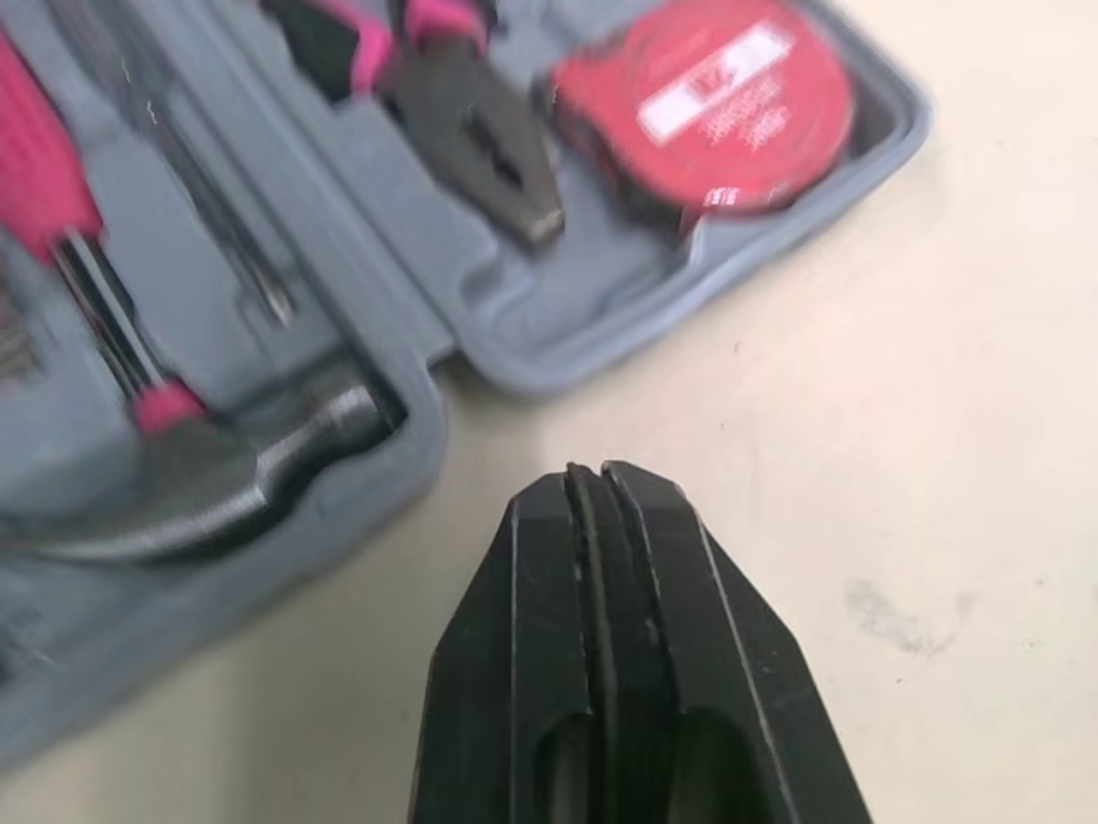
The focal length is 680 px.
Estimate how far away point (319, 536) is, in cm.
11.5
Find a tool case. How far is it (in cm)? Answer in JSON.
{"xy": [405, 284], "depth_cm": 13.2}
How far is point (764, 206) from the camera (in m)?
0.139
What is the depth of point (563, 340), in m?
0.130
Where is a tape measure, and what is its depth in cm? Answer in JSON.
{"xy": [714, 107], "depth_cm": 14.1}
